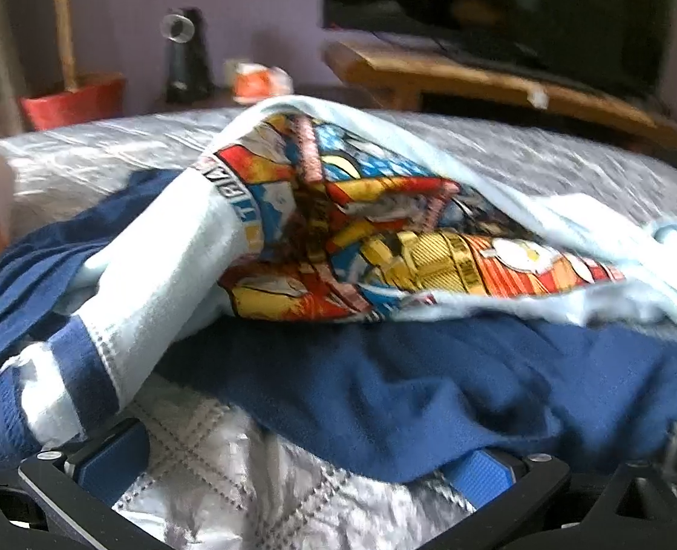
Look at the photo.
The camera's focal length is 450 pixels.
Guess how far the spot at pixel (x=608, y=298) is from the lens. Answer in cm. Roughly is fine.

20 centimetres

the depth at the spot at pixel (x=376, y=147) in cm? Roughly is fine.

22 centimetres

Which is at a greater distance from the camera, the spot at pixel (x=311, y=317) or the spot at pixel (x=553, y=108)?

the spot at pixel (x=553, y=108)

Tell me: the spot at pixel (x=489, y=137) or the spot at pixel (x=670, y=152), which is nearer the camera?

the spot at pixel (x=489, y=137)

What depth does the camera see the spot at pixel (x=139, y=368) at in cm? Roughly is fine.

13 centimetres

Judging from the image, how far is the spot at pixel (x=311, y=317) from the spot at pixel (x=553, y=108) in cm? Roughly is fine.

104 centimetres

